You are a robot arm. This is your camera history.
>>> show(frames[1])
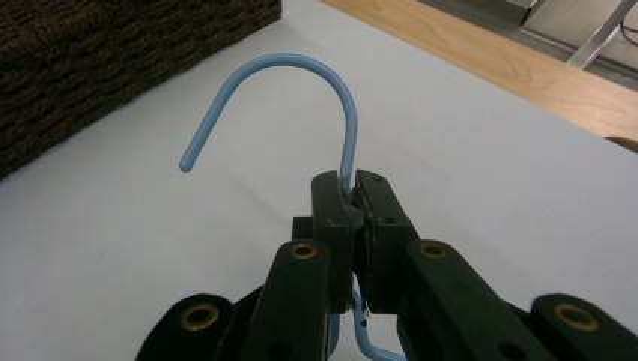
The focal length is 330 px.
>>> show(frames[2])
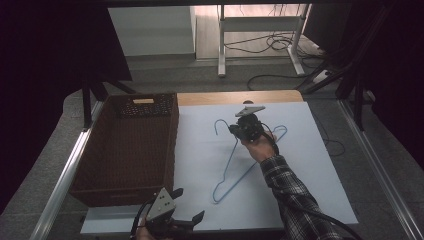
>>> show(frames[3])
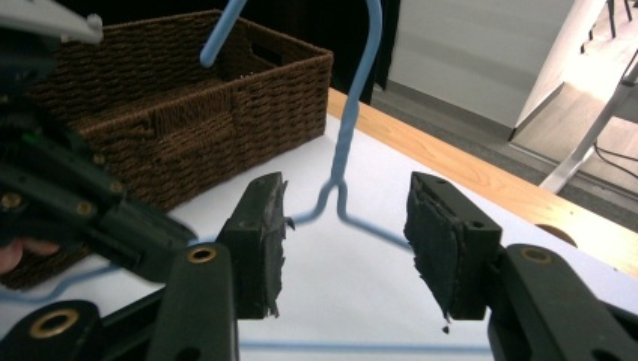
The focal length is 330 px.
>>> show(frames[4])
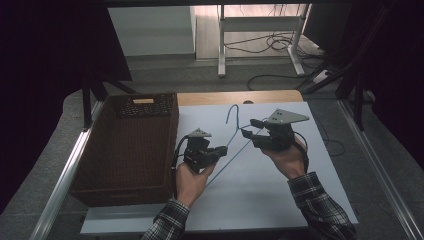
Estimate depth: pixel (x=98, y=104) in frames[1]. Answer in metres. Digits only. 0.229
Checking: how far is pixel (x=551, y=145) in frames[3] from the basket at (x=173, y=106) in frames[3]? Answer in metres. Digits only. 1.793
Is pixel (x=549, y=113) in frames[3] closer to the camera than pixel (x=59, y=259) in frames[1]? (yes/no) no
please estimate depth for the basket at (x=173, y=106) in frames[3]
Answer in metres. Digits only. 0.291
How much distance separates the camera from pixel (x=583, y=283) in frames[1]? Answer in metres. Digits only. 0.171
